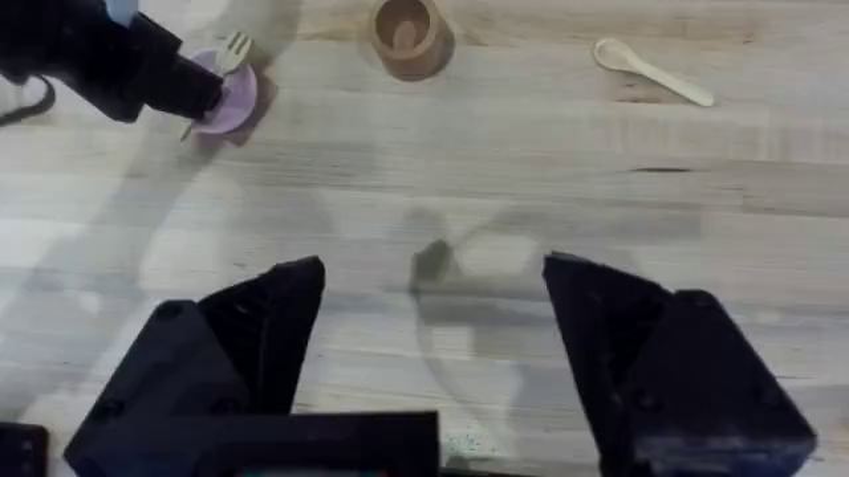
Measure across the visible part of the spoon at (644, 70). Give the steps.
Physical size ≈ 11.3 cm
Opposite edges: (594, 45), (712, 104)
Apparent size = √((712 − 594)² + (104 − 45)²) = 132 px
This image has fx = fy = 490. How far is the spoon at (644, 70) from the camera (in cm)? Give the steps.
Distance from the camera = focal length × physical size / apparent size = 490 × 11.3 / 132 = 41.9 cm
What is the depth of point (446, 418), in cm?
43.5
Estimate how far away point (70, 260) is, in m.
0.463
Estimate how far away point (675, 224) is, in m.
0.421
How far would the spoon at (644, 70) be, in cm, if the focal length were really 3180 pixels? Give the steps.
Distance from the camera = focal length × physical size / apparent size = 3180 × 11.3 / 132 = 272.2 cm
